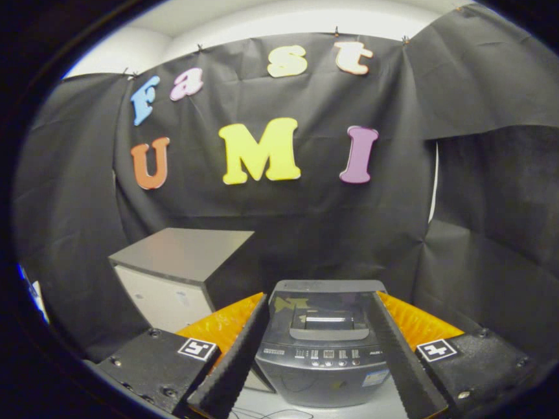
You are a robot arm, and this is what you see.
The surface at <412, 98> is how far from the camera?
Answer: 65.7cm
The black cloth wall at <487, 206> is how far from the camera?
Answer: 41.8cm
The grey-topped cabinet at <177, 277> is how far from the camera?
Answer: 37.0cm
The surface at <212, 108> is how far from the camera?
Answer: 87.6cm
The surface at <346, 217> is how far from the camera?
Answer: 92.0cm
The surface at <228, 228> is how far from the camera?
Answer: 100.0cm
